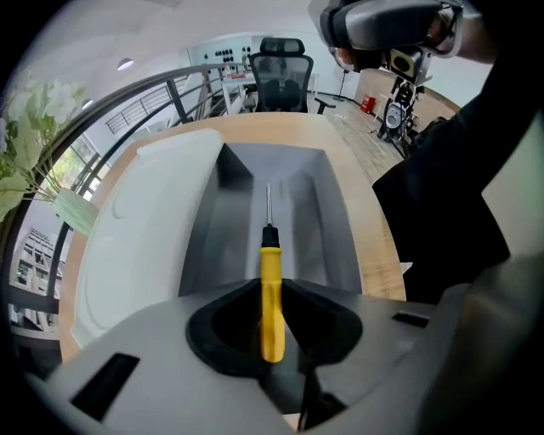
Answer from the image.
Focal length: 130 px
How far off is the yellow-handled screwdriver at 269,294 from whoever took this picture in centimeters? 9.8 cm
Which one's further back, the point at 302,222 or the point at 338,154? the point at 338,154
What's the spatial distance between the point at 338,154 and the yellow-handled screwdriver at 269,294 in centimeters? 27.3 cm
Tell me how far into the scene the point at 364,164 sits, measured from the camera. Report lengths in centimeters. 127.7 cm
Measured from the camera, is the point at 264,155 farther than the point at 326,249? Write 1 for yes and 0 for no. 1
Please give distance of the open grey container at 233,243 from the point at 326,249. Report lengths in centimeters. 10.2 cm
